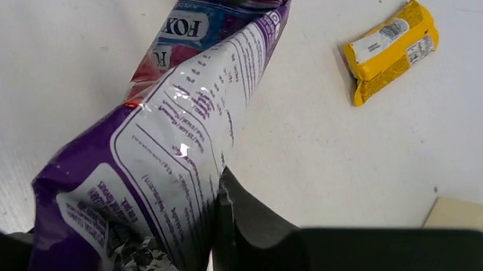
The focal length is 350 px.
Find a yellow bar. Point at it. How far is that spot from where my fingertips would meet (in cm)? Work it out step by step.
Where the fingertips would meet: at (180, 165), depth ~ 14.9 cm
Yellow bar: at (389, 48), depth ~ 34.6 cm
Forward = object depth - fingertip depth = 34.6 - 14.9 = 19.7 cm
Right of the fingertips ~ 19.9 cm
Down from the fingertips ~ -9.4 cm
Straight-line distance = sqrt(forward**2 + right**2 + down**2) = sqrt(19.7**2 + 19.9**2 + (-9.4)**2) = 29.5 cm
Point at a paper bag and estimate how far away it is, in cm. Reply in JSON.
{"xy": [456, 216], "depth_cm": 34.8}
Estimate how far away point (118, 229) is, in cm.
8.2
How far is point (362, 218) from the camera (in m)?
0.351
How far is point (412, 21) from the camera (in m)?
0.358
